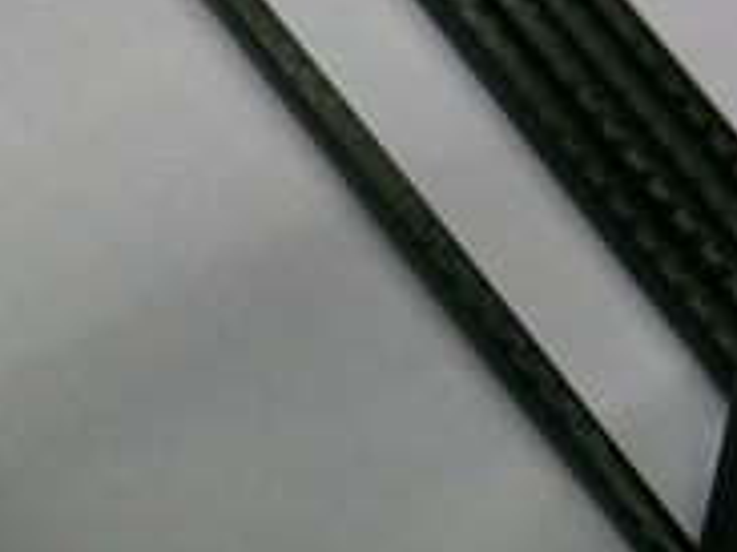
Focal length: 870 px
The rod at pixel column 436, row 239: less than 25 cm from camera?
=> Yep.
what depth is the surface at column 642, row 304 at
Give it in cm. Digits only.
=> 12.1
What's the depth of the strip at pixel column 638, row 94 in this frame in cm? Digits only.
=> 12.6
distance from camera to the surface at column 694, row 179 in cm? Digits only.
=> 12.3
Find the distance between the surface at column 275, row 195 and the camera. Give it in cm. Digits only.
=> 11.6
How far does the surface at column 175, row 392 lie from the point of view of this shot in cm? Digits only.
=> 10.6
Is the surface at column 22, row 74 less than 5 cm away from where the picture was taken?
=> Nope.
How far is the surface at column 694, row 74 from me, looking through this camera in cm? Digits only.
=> 13.3
